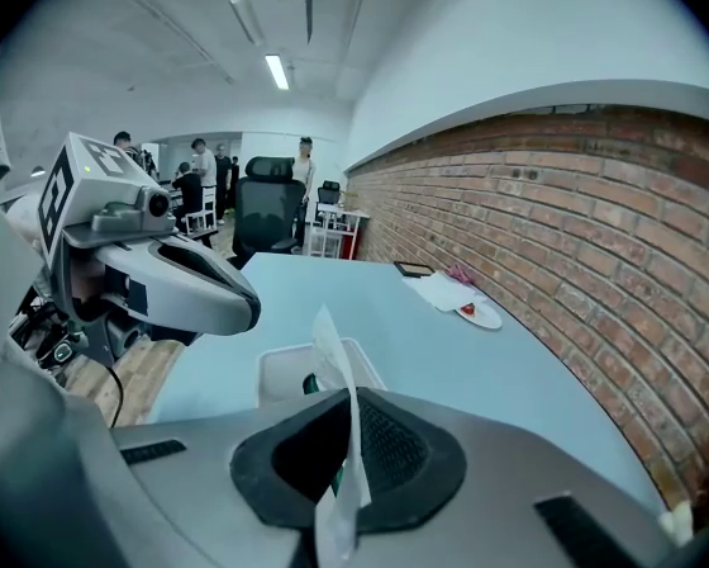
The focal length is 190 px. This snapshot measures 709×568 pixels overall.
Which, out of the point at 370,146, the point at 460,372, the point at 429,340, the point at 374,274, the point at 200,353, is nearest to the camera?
the point at 200,353

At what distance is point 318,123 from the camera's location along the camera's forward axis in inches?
141.50

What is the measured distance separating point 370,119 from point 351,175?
5.752ft

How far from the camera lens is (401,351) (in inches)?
12.15

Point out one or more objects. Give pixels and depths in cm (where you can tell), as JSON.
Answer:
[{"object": "thin white tissue", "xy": [327, 340]}, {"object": "blue tabletop", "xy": [455, 365], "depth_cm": 29.4}, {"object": "white tissue box", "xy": [280, 368]}]

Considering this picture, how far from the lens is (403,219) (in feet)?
4.506

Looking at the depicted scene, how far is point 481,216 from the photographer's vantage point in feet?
2.190

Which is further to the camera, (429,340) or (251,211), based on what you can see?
(251,211)

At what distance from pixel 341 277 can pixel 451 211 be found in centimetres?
69.1

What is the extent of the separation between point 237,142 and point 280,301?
568.8cm

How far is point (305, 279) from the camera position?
481 mm

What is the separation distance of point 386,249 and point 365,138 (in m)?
1.725

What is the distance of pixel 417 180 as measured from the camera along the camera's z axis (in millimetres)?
1196

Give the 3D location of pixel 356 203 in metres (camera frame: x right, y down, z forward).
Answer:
(0.025, -1.076, 2.464)

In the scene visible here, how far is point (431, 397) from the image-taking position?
230 mm

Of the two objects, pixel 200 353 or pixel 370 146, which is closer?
pixel 200 353

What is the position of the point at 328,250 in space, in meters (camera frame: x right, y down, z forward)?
(-0.373, -0.485, 2.722)

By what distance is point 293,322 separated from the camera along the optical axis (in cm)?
32.7
